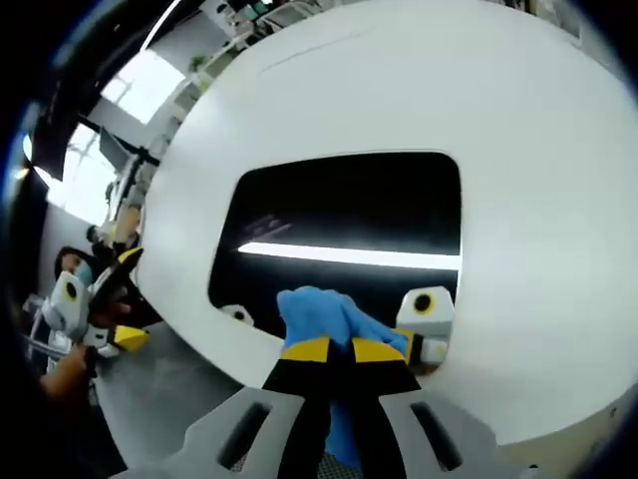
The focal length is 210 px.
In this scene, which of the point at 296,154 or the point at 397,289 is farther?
the point at 296,154

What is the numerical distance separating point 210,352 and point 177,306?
0.105m

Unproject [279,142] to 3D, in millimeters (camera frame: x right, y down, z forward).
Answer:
(-62, -124, 231)

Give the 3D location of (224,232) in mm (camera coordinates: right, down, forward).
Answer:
(-120, -13, 219)

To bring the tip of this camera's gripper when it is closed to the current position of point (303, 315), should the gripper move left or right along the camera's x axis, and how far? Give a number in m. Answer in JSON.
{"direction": "left", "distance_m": 0.027}

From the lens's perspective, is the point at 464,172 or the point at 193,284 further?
the point at 193,284

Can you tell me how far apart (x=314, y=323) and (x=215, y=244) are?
0.177 m

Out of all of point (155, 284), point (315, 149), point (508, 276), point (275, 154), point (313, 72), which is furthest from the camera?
point (155, 284)

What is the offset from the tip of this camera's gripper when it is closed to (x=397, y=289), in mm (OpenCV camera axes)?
(32, -25, 1)

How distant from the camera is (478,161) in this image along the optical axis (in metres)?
0.129

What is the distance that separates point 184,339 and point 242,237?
17.8cm

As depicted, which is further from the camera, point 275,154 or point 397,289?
point 275,154

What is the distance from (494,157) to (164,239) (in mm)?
499

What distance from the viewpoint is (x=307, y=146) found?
0.207 metres

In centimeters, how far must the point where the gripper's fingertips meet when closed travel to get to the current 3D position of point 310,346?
3.7

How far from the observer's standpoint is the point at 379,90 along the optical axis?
0.192 meters

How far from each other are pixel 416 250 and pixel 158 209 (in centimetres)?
56.4

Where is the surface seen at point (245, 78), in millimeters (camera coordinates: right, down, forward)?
(-236, -462, 416)

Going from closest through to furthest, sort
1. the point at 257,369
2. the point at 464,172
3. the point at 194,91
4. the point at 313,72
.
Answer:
the point at 464,172
the point at 257,369
the point at 313,72
the point at 194,91

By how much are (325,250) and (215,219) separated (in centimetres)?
17.2

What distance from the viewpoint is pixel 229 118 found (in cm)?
33.8

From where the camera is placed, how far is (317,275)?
0.155m

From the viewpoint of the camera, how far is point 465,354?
0.102 metres

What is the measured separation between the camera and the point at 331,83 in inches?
9.16

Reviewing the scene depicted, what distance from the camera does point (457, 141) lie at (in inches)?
5.54

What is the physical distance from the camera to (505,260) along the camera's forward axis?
0.346 ft

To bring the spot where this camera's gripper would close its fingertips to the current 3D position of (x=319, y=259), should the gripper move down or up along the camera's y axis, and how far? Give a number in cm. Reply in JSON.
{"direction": "up", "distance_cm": 4.3}
